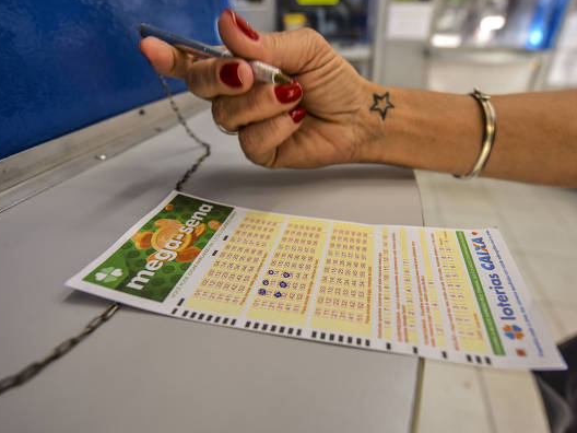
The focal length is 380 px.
Estimate depth: the pen near (215, 53). Report lengths in metres. about 0.198 meters
Quick check: how far is the pen near (215, 53) from the gold bracelet near (487, 133) (metres)? about 0.171 meters
How far from the camera would you say the gold bracelet near (487, 133) is (metres)? about 0.243 meters
What size is the lottery betting slip near (328, 283) along its longest edge (metres)? about 0.178 meters
